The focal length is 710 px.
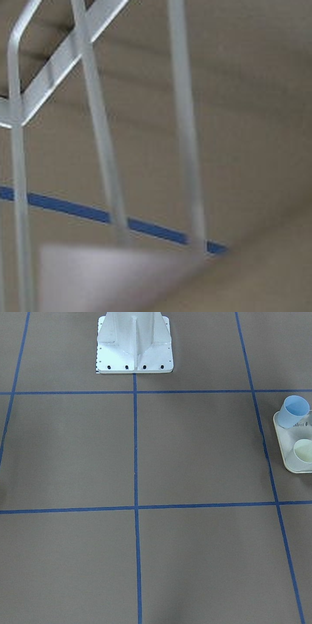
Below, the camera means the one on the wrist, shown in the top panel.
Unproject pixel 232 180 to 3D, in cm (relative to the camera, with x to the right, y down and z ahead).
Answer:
(3.9, 1.2, 36.9)

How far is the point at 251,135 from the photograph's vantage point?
340 millimetres

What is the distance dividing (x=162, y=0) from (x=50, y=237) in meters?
0.17

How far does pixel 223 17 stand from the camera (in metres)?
0.28

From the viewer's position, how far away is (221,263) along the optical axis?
70 mm

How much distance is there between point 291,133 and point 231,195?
55 millimetres

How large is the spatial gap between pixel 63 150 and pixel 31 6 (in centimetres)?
9.8

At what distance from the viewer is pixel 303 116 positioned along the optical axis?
13.17 inches

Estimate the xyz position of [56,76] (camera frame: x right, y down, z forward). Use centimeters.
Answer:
(-3.7, -3.0, 27.2)

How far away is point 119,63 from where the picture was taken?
28.6 centimetres

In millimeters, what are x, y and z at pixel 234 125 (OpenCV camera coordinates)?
(36, -14, 332)

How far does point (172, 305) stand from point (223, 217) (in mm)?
328

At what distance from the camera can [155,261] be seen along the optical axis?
100 millimetres

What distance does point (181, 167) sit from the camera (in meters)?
0.34

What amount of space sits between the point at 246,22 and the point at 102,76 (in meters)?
0.06

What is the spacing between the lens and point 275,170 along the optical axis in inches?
14.50

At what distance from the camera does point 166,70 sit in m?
0.29

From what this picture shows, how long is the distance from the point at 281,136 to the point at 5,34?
144 millimetres
